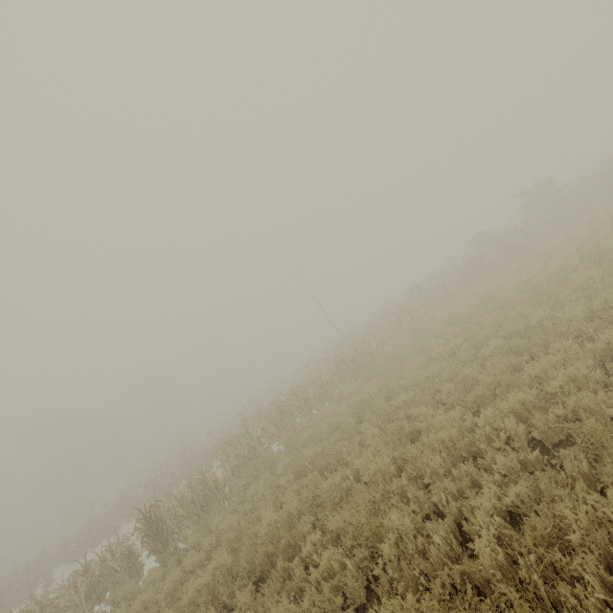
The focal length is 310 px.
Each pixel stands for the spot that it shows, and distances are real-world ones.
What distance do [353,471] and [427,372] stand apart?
3.76 meters

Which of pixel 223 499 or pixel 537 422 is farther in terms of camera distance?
pixel 223 499

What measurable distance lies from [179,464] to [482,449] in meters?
24.9

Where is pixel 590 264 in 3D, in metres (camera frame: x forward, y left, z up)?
(9.49, -8.80, 1.29)

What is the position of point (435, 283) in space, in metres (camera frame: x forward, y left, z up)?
(22.58, -9.49, 1.66)

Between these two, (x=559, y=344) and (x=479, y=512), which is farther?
(x=559, y=344)

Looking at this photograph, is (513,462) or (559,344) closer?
(513,462)

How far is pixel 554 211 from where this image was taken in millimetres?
18188

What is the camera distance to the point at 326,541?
5.59 metres

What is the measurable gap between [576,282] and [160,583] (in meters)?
13.7

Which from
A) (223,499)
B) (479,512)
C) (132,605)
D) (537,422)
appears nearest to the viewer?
(479,512)

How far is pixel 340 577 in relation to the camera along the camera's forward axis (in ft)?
14.0

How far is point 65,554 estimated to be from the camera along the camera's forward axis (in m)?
20.6

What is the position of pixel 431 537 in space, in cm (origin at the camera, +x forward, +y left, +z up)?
(427, -174, -322)

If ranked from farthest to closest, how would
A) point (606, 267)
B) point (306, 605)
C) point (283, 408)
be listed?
point (283, 408) → point (606, 267) → point (306, 605)

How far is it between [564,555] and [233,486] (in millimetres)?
10617

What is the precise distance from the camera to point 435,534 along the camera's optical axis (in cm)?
397
